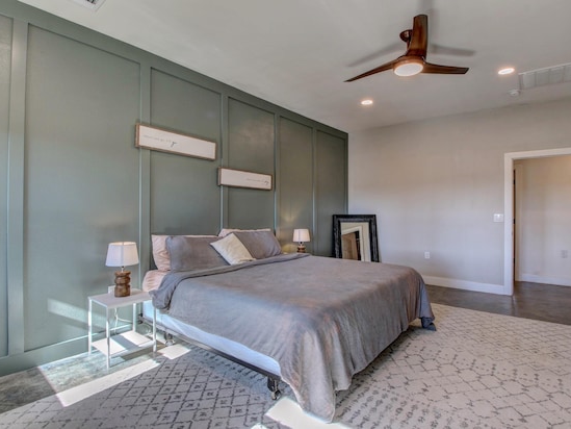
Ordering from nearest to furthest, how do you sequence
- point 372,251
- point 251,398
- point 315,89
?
point 251,398
point 315,89
point 372,251

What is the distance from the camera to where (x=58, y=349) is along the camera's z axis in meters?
2.57

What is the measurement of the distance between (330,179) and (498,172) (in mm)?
2668

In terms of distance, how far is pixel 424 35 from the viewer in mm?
2468

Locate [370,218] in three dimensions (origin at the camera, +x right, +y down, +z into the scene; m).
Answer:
(1.62, 0.07, 5.83)

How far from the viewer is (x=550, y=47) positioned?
291 centimetres

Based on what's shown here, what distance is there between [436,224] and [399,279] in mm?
2887

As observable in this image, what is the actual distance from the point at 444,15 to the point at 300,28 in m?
1.18

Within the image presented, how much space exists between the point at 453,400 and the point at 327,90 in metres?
3.56

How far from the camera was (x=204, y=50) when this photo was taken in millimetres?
3129

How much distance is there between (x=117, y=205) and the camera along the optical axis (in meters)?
2.94

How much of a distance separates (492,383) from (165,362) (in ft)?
7.98

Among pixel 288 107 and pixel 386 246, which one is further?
pixel 386 246

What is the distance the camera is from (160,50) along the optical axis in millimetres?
3142

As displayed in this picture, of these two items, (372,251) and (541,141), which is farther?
(372,251)

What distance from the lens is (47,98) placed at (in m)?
2.57

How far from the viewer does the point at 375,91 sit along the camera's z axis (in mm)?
4039

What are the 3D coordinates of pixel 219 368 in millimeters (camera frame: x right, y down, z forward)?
(-507, 1193, 2417)

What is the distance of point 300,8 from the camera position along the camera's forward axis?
2453 mm

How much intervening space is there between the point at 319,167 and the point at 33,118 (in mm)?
4061

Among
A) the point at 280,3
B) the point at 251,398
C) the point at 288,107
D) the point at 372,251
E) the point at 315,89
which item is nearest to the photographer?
the point at 251,398

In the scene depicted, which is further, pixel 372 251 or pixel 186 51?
pixel 372 251

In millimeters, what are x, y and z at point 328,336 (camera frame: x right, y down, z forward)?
(248, 705, 1783)
